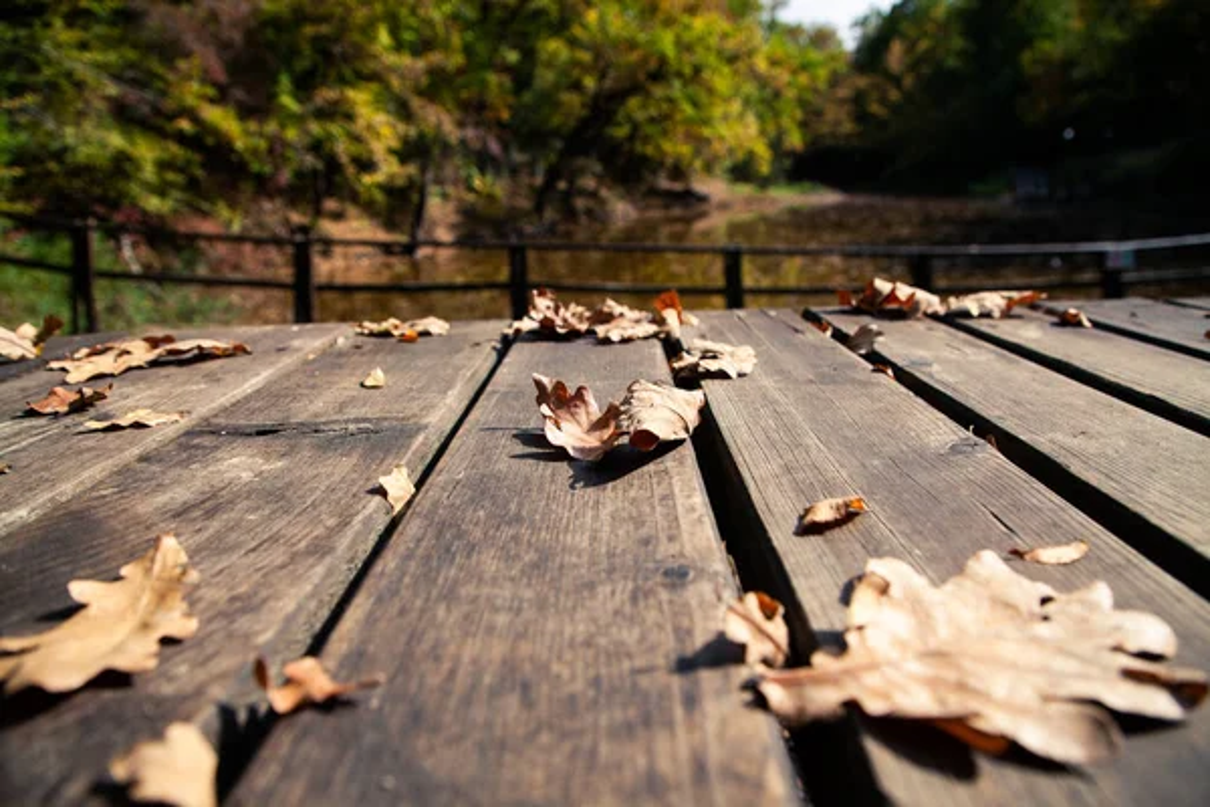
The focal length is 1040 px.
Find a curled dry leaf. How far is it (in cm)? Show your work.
Location: (993, 660)
Edges: (763, 676), (1202, 676)
Size in pixels = 1202 - 763 = 439 px
Physical size ≈ 12.8 cm
Depth = focal length · physical size / size in pixels = 1040 · 12.8 / 439 = 30.3 cm
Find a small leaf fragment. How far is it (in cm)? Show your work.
Location: (305, 684)
Edges: (257, 682), (380, 684)
Size in pixels = √((380 - 257)² + (684 - 682)²) = 123 px
Physical size ≈ 3.5 cm
Depth = focal length · physical size / size in pixels = 1040 · 3.5 / 123 = 29.6 cm
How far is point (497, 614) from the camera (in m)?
0.332
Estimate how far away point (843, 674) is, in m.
0.295
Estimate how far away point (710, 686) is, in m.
0.294
